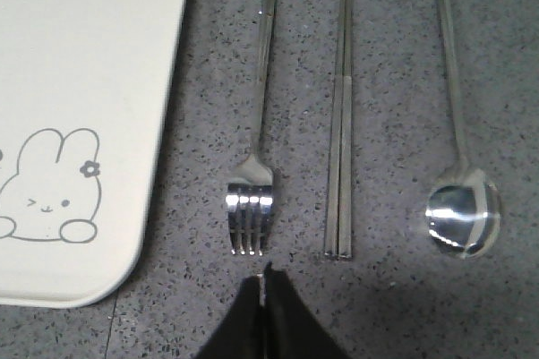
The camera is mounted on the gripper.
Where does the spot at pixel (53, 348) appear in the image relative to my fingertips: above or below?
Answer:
below
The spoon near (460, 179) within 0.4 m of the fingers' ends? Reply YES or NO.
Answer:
YES
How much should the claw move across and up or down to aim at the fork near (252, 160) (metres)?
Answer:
0.006 m left / 0.001 m up
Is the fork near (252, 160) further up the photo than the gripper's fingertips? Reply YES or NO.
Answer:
YES
